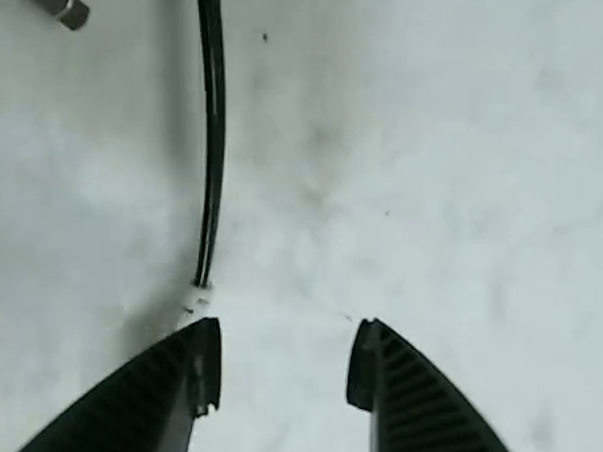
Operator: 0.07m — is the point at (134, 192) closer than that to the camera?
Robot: No.
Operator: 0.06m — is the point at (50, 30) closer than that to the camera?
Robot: No.
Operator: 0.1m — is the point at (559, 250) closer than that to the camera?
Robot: No.
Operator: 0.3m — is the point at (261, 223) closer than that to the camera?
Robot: Yes.
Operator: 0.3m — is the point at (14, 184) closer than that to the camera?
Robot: Yes.
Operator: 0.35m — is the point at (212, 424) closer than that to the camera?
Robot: Yes.
